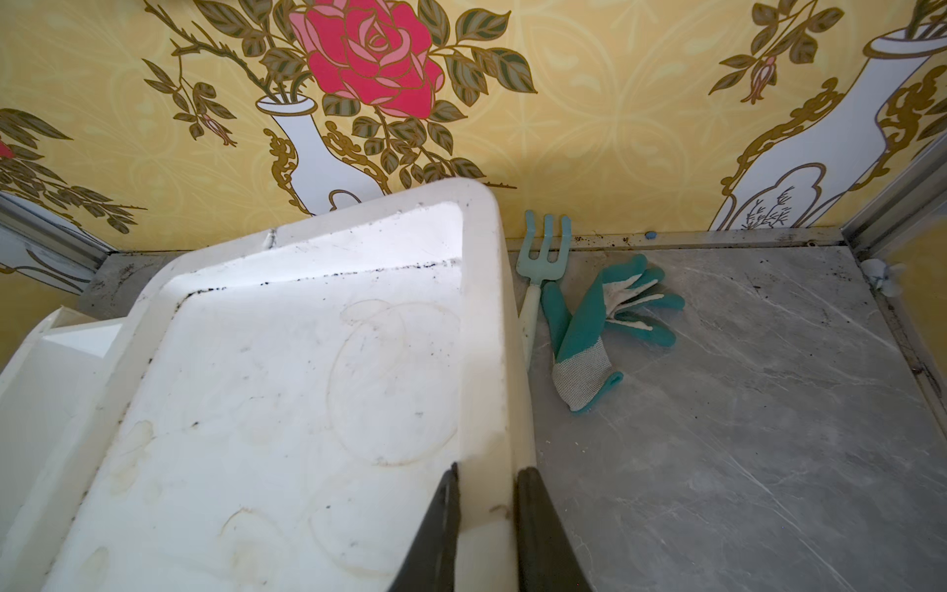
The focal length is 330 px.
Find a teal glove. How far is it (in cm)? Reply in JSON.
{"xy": [623, 288], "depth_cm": 36.7}
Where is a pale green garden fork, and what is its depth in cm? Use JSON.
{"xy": [540, 270], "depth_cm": 42.5}
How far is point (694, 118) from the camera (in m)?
0.32
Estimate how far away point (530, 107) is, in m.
0.33
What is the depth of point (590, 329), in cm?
34.6
